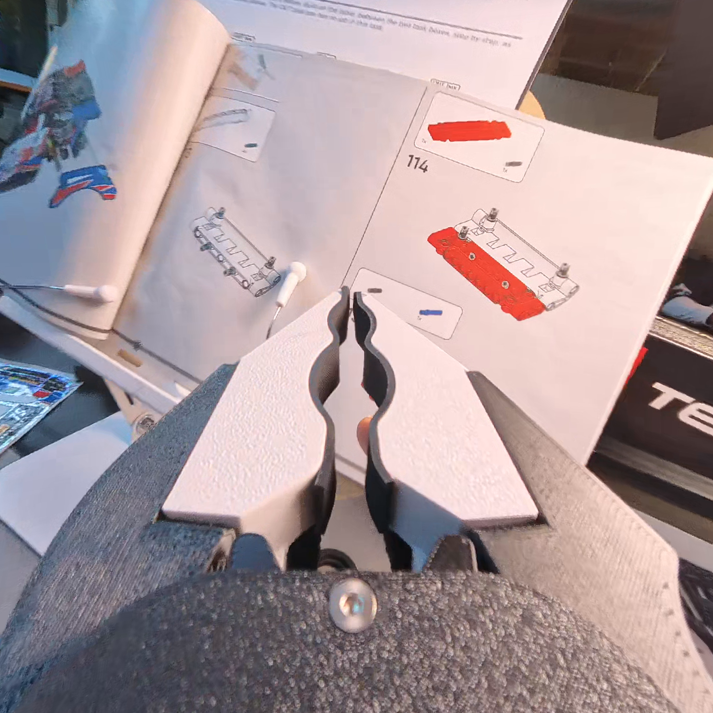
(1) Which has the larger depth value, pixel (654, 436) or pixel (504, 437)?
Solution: It would be pixel (654, 436).
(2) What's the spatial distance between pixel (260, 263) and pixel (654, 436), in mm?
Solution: Looks like 225 mm.
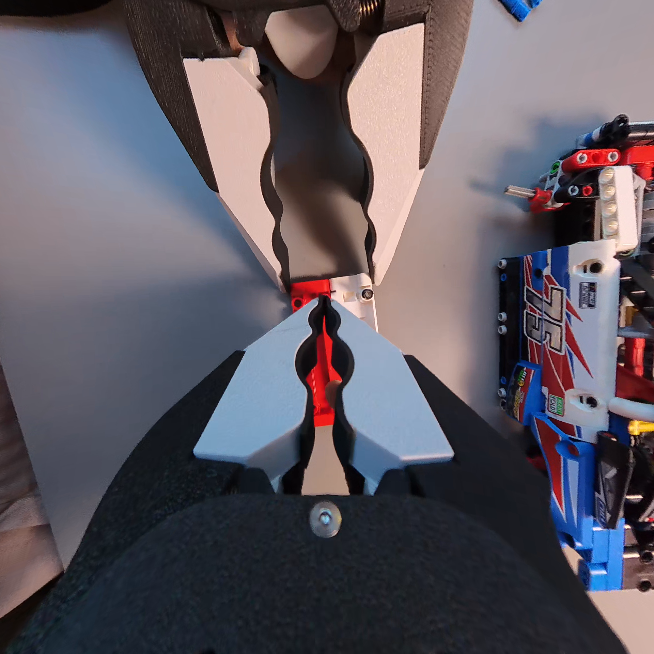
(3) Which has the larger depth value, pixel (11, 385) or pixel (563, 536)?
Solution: It would be pixel (11, 385).
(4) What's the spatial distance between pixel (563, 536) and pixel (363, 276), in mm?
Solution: Looks like 173 mm.
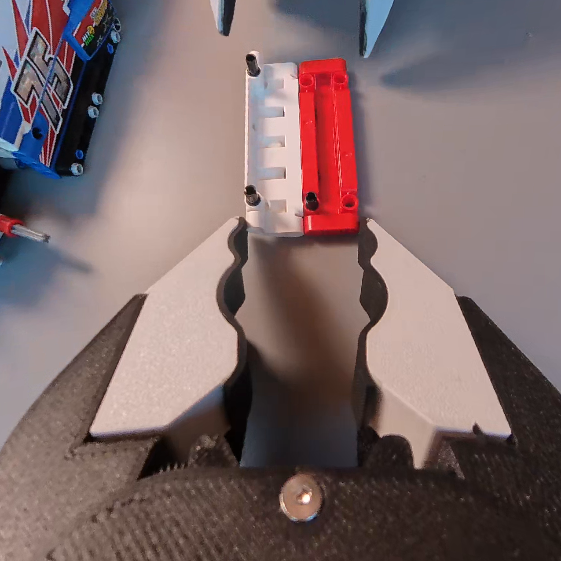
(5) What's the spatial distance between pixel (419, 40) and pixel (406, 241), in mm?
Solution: Looks like 110 mm.
